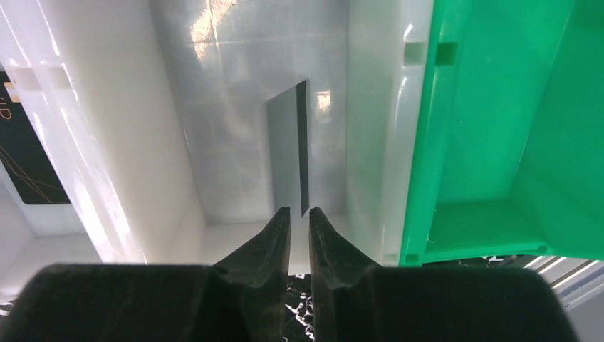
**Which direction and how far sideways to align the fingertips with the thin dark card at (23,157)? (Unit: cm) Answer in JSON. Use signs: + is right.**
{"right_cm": -16.6}

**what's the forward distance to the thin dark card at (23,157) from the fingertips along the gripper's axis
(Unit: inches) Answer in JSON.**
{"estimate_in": 1.9}

